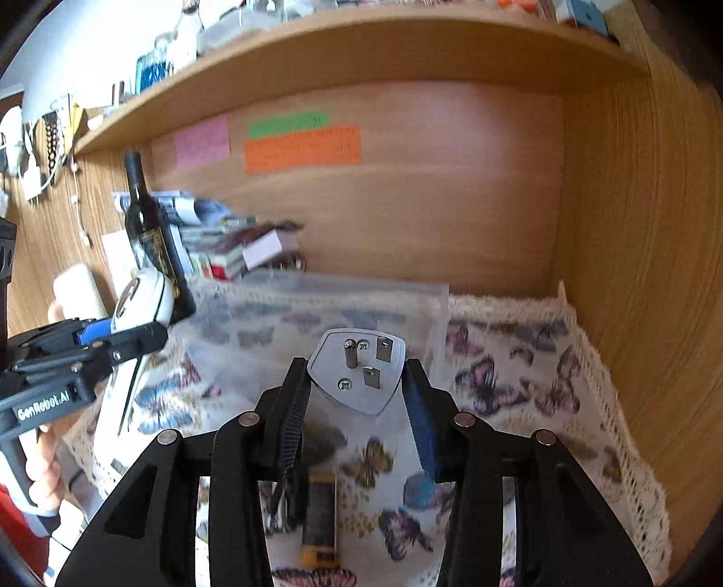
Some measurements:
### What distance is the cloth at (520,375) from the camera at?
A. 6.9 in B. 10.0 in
B

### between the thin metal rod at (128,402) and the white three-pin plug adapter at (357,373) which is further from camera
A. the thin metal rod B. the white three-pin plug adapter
A

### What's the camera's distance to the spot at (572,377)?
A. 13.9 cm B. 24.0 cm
B

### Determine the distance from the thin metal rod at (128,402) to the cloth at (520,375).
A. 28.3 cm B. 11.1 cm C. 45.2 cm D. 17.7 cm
C

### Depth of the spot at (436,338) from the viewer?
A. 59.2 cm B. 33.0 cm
B

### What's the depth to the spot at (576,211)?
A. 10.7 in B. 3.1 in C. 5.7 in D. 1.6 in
A

